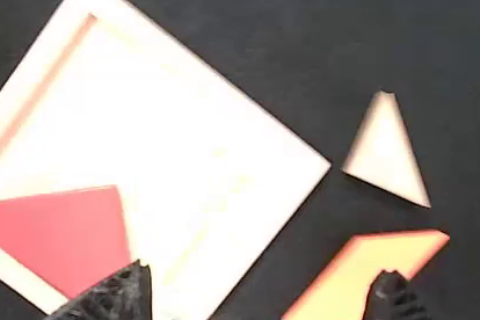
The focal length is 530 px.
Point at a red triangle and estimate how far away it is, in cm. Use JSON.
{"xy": [51, 234], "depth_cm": 22.1}
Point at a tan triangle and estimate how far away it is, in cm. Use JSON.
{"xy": [386, 151], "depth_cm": 22.2}
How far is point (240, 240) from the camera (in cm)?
22.6
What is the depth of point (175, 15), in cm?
21.6
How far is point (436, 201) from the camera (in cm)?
22.8
